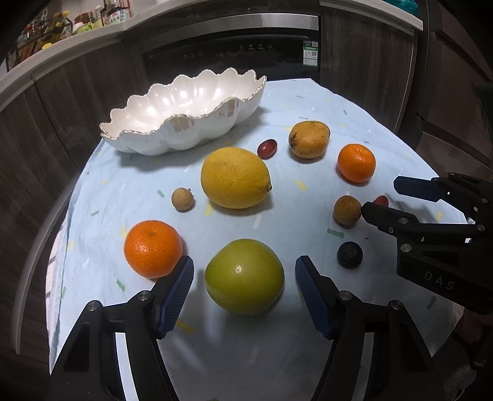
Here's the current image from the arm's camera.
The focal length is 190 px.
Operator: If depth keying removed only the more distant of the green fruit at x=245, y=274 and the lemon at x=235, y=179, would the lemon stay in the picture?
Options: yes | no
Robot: no
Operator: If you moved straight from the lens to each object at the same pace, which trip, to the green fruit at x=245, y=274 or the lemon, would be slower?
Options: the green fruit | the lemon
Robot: the lemon
